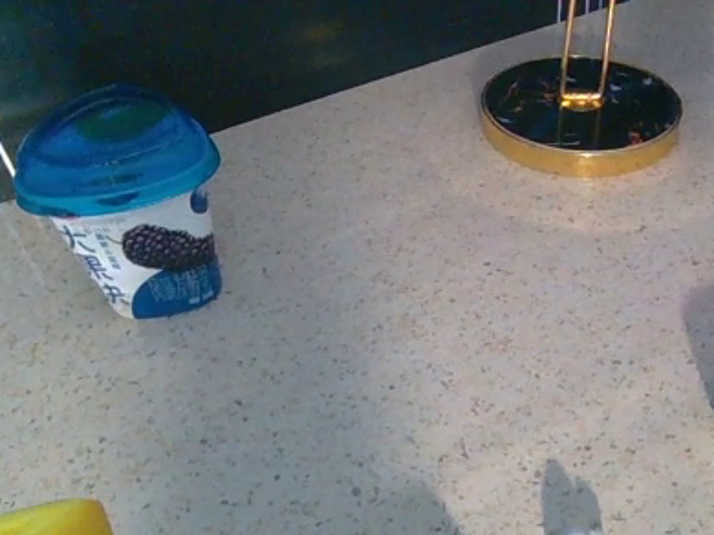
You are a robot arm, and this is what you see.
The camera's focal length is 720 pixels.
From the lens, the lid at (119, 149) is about 14.0 in away.
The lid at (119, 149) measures 3.5 in across.
